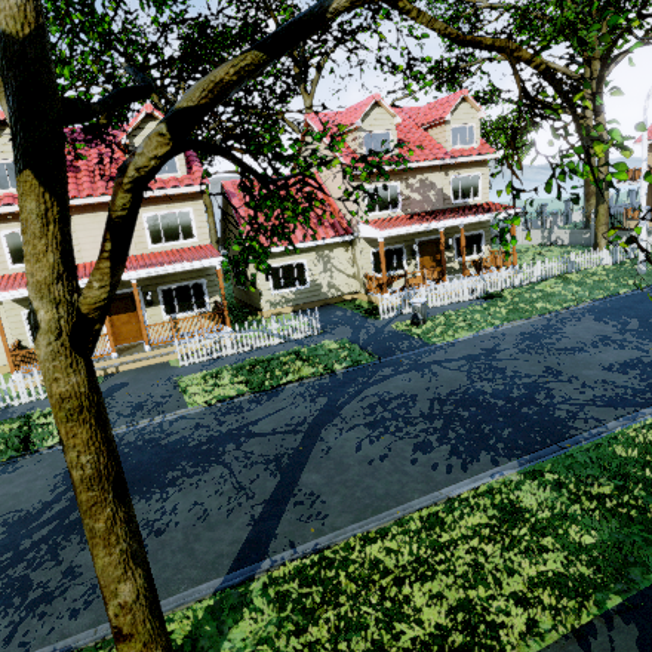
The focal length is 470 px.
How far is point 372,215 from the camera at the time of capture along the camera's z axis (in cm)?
2286

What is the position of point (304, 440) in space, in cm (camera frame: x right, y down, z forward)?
(-51, 258, 1075)

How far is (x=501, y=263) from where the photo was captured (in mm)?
24346

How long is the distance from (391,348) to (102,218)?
12.1 metres

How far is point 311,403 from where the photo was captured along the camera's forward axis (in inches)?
501

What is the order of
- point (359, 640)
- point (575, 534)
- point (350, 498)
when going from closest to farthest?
point (359, 640) → point (575, 534) → point (350, 498)

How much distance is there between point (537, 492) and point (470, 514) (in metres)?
1.29

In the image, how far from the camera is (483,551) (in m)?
6.81

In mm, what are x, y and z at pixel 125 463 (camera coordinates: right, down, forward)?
(-4593, 3113, 10707)

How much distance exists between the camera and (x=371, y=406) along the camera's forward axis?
12.1 metres

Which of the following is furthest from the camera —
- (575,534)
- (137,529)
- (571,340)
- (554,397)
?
(571,340)

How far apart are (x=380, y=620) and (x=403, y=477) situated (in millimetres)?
3242

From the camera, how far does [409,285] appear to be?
2233 centimetres

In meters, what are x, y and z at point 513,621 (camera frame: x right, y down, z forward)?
(2.16, 3.43, 5.68)

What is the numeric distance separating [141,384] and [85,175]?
879cm

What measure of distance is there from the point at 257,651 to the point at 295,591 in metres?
0.94

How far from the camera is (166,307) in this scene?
776 inches

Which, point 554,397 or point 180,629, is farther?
point 554,397

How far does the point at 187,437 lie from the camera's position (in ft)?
38.0

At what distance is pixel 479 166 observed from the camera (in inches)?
981

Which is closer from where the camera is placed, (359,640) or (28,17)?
(28,17)

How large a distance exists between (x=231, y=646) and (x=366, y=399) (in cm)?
739

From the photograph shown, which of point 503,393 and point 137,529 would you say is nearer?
point 137,529
